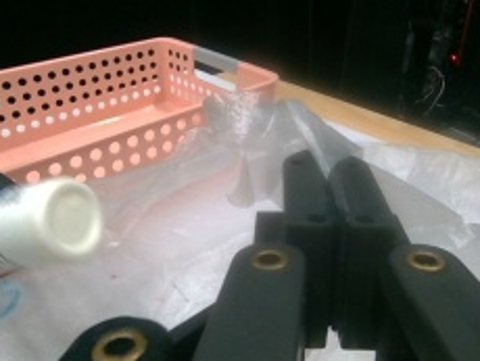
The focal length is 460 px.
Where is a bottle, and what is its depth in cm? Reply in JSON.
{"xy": [32, 224], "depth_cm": 15.2}
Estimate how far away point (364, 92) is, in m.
1.727
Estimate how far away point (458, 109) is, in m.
1.985
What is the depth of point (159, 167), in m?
0.372
